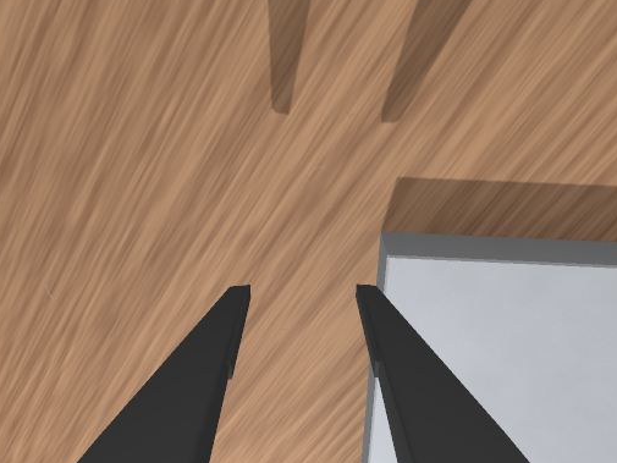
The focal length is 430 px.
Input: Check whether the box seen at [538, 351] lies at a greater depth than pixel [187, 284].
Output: No.
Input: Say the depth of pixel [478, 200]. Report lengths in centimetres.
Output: It's roughly 17.4 centimetres from the lens.
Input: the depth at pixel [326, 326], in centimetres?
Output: I'd estimate 19.9 centimetres.
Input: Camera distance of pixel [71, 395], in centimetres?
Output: The depth is 22.1 centimetres.
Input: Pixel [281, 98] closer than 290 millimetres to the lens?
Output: Yes.
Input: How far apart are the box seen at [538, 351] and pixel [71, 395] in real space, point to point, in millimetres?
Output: ~216 millimetres
